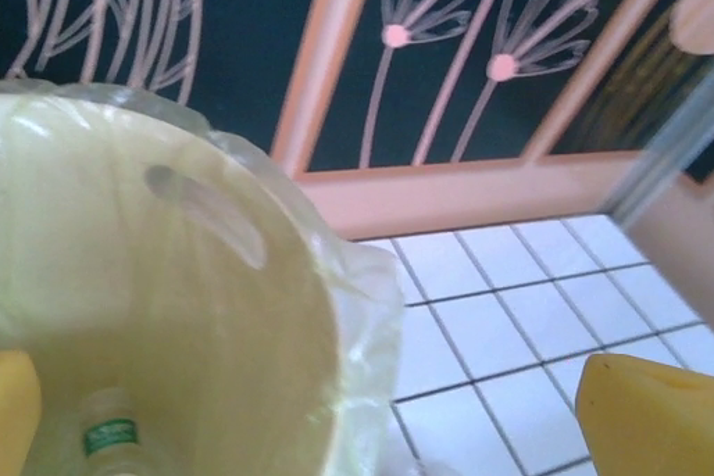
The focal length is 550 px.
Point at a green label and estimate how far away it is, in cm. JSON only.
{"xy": [115, 432], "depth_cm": 40.9}
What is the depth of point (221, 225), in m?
0.298
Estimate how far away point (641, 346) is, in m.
0.677
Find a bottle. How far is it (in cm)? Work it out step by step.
Pixel: (118, 475)
Opposite edges: (84, 449), (141, 448)
Size in pixels = √((141 - 84)² + (449 - 448)²) = 57 px
Real size ≈ 4.0 cm
Depth = focal length × real size / size in pixels = 550 × 4.0 / 57 = 38.6 cm
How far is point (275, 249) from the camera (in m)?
0.270
